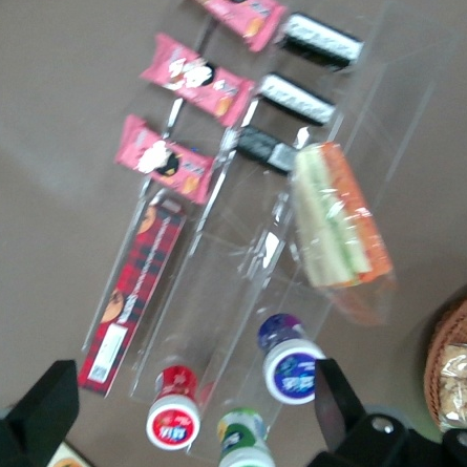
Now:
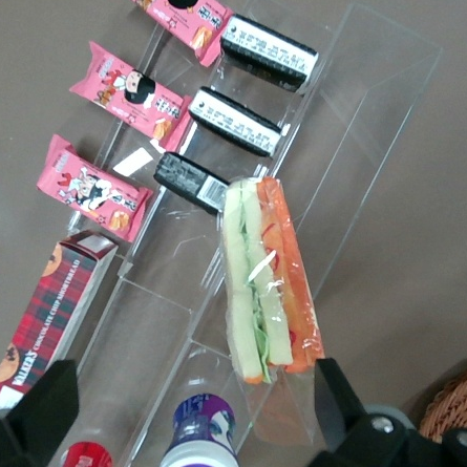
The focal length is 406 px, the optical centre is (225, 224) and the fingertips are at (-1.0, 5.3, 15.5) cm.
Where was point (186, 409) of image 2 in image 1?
[270, 325]
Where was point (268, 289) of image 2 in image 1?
[344, 223]
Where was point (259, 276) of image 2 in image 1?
[338, 214]
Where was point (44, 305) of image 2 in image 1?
[141, 257]
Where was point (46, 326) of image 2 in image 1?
[144, 273]
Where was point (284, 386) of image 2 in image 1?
[363, 289]
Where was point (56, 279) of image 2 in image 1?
[150, 235]
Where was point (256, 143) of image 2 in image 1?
[313, 115]
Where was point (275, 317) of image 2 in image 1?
[353, 242]
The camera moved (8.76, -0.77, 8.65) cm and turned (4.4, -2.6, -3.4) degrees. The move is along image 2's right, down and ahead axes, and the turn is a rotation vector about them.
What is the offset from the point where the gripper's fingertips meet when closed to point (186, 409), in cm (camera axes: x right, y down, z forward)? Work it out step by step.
Same point in image 1: (270, 325)
Lens distortion: small
Without the rotation = (270, 325) rotated by (-4.4, 2.6, 3.4) degrees = (283, 363)
Disparity in x = 283 − 186 = 97 px
Pixels from centre = 283 − 225 = 58 px
Depth = (focal length × move right − pixels from centre × move ahead) / disparity = (406 × 8.76 − 58 × 8.65) / 97 = (3556.56 − 501.7) / 97 = 3054.86 / 97 = 31.5 cm
Right of the camera = (x − centre x) × depth / focal length = (186 − 225) × 31.5 / 406 = -3.0 cm
Down from the camera = (y − centre y) × depth / focal length = (409 − 224) × 31.5 / 406 = 14.4 cm
Offset = (right, down, depth) − fingertips = (-3.0, 14.4, 31.5) − (-1.0, 5.3, 15.5) = (-2.0, 9.1, 16.0) cm
Between the fingers? no
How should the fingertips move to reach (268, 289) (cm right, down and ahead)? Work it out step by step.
Same point in image 1: (344, 223)
Lens distortion: small
Without the rotation = (344, 223) rotated by (-4.4, 2.6, 3.4) degrees = (364, 262)
Disparity in x = 364 − 268 = 96 px
Pixels from centre = 364 − 225 = 139 px
Depth = (focal length × move right − pixels from centre × move ahead) / disparity = (406 × 8.76 − 139 × 8.65) / 96 = (3556.56 − 1202.35) / 96 = 2354.21 / 96 = 24.5 cm
Right of the camera = (x − centre x) × depth / focal length = (268 − 225) × 24.5 / 406 = 2.6 cm
Down from the camera = (y − centre y) × depth / focal length = (289 − 224) × 24.5 / 406 = 3.9 cm
Offset = (right, down, depth) − fingertips = (2.6, 3.9, 24.5) − (-1.0, 5.3, 15.5) = (3.6, -1.4, 9.0) cm
Between the fingers? no
